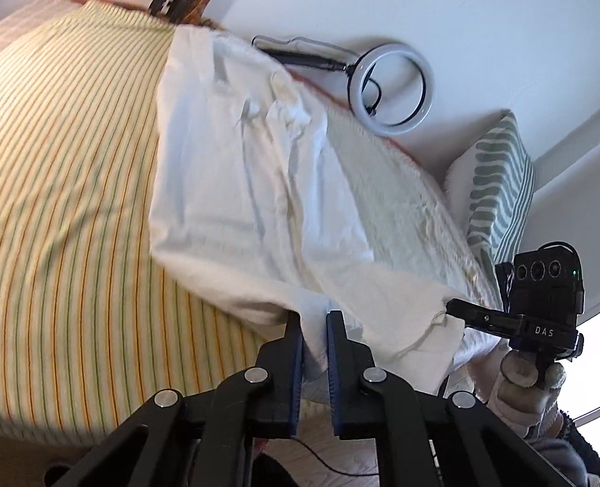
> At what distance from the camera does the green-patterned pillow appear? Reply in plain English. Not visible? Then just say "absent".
Close to 30.4 inches.
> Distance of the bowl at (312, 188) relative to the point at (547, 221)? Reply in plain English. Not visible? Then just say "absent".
absent
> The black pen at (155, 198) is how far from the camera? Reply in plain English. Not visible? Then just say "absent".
absent
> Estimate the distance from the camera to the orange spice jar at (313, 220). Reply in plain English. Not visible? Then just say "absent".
absent
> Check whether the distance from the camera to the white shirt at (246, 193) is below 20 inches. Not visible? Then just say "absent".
yes
